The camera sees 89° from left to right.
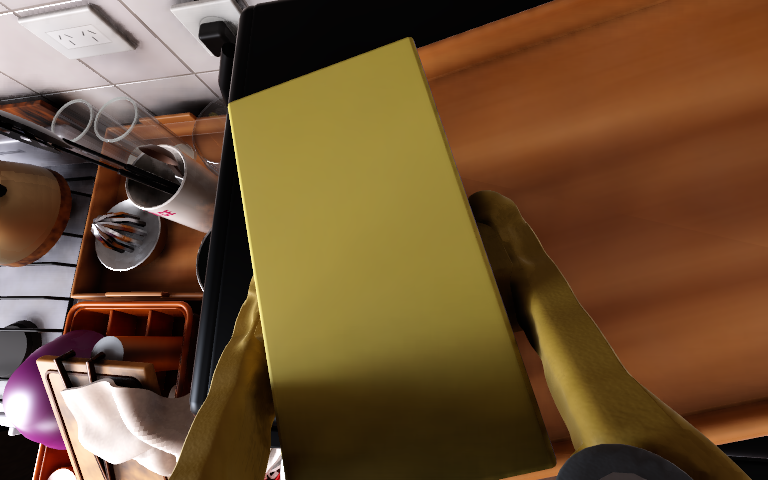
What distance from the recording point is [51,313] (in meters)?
0.702

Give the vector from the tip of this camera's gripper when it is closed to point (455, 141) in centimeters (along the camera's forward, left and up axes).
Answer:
(12.1, -4.6, 7.2)

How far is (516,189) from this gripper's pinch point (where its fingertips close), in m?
0.138

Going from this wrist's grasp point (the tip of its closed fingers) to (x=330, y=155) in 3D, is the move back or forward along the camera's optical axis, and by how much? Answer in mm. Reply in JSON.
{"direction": "back", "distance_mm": 33}

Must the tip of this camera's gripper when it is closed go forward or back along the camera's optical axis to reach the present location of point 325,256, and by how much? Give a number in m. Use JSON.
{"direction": "back", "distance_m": 0.039}

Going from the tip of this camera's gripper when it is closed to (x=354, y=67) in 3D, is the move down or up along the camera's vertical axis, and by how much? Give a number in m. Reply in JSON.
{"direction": "up", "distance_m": 0.055}

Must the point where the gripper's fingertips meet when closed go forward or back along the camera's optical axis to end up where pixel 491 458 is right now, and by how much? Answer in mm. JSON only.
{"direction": "back", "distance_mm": 57}

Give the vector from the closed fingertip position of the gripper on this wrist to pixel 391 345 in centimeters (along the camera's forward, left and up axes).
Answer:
(-4.8, -0.1, -1.7)

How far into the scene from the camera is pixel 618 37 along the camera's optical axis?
251 millimetres

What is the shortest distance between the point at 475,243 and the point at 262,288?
0.175ft

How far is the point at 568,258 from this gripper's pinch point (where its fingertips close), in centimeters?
13.8

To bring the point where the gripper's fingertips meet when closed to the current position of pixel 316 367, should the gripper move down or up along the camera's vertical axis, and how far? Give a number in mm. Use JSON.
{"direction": "down", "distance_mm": 22}

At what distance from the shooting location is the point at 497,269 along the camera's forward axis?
3.74 inches

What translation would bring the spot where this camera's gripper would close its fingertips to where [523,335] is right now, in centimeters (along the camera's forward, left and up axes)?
(8.4, -7.8, -4.7)

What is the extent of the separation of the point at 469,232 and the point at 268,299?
0.052 meters

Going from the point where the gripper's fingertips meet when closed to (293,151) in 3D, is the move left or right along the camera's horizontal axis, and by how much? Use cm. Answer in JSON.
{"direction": "left", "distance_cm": 2.5}

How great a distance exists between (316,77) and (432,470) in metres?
0.102

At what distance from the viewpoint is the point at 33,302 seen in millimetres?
716

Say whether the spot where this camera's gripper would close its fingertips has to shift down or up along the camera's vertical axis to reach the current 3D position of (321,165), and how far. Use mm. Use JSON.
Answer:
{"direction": "up", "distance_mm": 27}

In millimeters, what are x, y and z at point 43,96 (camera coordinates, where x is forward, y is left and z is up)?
(670, 588, 248)
